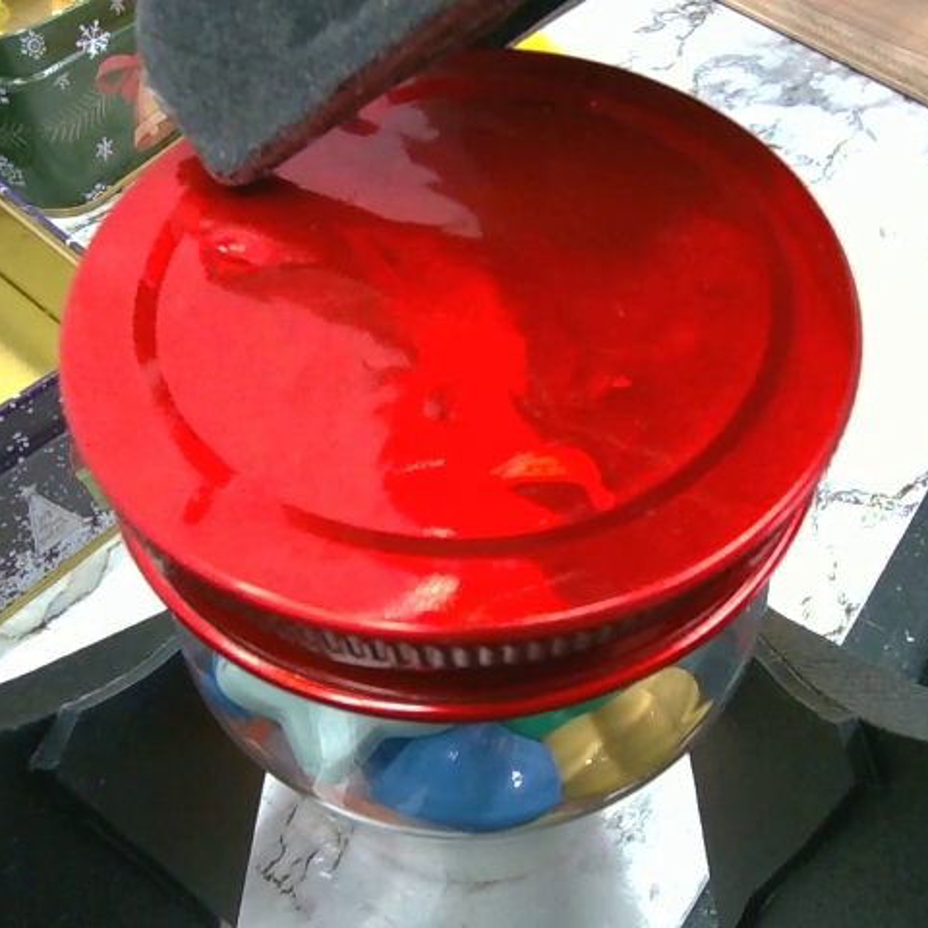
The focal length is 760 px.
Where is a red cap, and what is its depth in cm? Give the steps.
Pixel: (459, 410)
Endpoints: (115, 507), (846, 273)
Span in pixels = √((846 − 115)² + (507 − 273)²) = 768 px
Actual span ≈ 5.8 cm
Depth = focal length × actual span ÷ span in pixels = 760 × 5.8 ÷ 768 = 5.7 cm
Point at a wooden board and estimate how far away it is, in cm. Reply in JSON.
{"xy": [927, 49], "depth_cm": 36.3}
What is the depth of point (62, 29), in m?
0.20
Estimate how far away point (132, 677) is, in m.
0.08
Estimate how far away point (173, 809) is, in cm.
9.3
